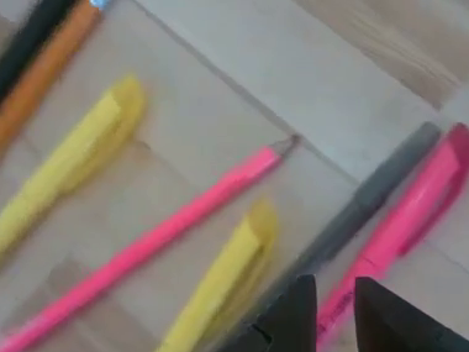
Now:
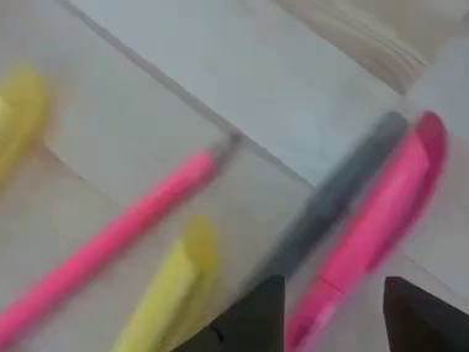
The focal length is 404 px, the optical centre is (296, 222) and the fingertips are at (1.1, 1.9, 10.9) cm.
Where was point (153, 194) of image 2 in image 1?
[227, 180]
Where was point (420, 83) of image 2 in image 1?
[453, 100]
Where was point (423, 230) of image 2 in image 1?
[450, 224]
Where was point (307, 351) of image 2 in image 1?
[346, 317]
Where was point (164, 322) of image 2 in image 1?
[231, 283]
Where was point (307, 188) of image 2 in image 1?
[354, 183]
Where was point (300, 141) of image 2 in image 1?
[349, 144]
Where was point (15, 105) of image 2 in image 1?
[122, 104]
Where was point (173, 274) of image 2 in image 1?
[239, 246]
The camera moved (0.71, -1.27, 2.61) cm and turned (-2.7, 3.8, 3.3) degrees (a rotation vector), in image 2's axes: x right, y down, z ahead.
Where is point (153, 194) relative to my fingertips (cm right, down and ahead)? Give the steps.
Match in image 1: (227, 180)
Lens distortion: small
Without the rotation = (227, 180) rotated by (2.7, -3.8, -3.3) degrees = (196, 165)
Shift in x = 196 - 153 = 43 px
Pixels from centre = 196 - 296 = -100 px
Depth = (focal length * move right - pixels from centre * move ahead) / shift = (404 * 0.71 - (-100) * 2.61) / 43 = (286.84 - (-261)) / 43 = 547.84 / 43 = 12.7 cm
Right of the camera = (x - centre x) * depth / focal length = (153 - 296) * 12.7 / 404 = -4.5 cm
Down from the camera = (y - centre y) * depth / focal length = (194 - 222) * 12.7 / 404 = -0.9 cm
From the fingertips = (right, down, depth) - fingertips = (-4.5, -0.9, 12.7) - (1.1, 1.9, 10.9) = (-5.6, -2.8, 1.8) cm
Would closing now pinch that exact spot? no
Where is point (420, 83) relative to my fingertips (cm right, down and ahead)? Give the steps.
Match in image 1: (453, 100)
Lens distortion: small
Without the rotation = (453, 100) rotated by (2.7, -3.8, -3.3) degrees = (417, 74)
Shift in y = 74 - 83 = -9 px, too small to triangulate
Estimated depth ≈ 13.8 cm
Right of the camera = (x - centre x) * depth / focal length = (420 - 296) * 13.8 / 404 = 4.2 cm
Down from the camera = (y - centre y) * depth / focal length = (83 - 222) * 13.8 / 404 = -4.7 cm
From the fingertips = (right, down, depth) - fingertips = (4.2, -4.7, 13.8) - (1.1, 1.9, 10.9) = (3.1, -6.6, 2.9) cm
Would closing now pinch that exact spot? no
